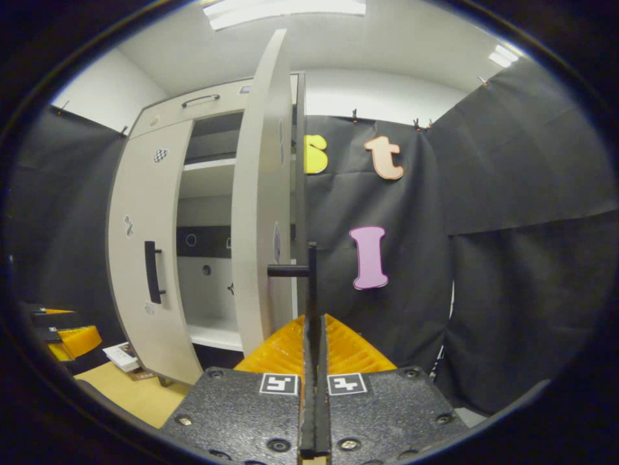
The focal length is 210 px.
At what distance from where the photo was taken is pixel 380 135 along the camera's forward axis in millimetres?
594

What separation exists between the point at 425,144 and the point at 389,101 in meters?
0.259

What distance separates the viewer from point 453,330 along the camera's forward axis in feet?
1.727

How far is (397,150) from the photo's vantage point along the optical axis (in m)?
0.600

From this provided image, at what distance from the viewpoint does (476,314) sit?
44.9 cm

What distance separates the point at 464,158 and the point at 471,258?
0.358 m

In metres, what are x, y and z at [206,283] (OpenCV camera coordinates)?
(-0.245, 0.134, 0.432)

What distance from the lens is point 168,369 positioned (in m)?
0.211

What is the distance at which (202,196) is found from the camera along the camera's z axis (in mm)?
443

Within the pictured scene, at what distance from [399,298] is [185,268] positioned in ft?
1.995

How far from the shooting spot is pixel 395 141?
0.605 metres

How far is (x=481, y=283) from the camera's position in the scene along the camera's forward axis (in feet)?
1.483

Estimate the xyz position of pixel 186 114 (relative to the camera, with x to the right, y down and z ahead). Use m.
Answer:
(-0.206, -0.224, 0.244)

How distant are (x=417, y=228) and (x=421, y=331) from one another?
1.317ft

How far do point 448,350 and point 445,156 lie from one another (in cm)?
79.5

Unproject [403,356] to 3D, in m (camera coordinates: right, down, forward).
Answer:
(0.327, 0.489, 0.543)

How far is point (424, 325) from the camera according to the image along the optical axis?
0.556 m

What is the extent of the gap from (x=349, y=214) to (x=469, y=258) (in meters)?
0.424
